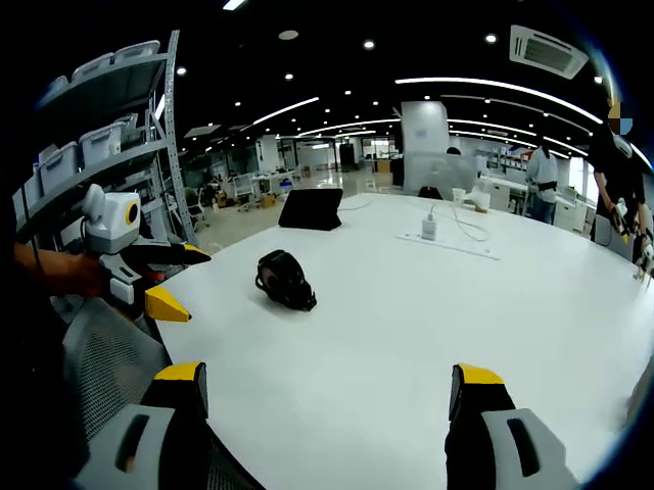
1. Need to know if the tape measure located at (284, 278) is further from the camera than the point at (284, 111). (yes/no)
no
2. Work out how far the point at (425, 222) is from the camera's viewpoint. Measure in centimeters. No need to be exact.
The camera is 53 cm from the point at (425, 222).
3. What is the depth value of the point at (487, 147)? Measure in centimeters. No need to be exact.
Roughly 442 cm from the viewpoint.
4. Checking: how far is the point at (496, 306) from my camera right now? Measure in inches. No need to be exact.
That's 11 in.
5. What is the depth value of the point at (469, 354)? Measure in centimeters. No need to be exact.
22 cm, roughly.
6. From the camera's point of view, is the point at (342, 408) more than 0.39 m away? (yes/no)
no
